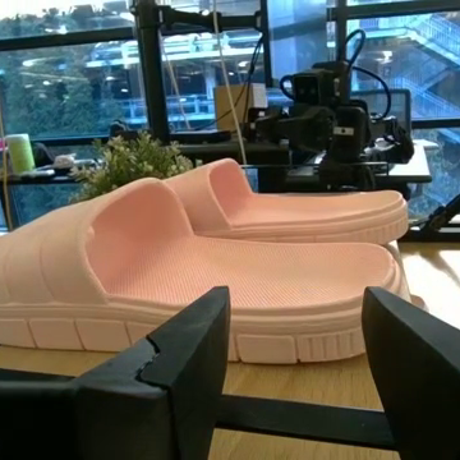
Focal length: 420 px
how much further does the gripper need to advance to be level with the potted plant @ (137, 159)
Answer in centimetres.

38.0 cm

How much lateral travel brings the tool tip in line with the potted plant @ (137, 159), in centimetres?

left by 15.5 cm

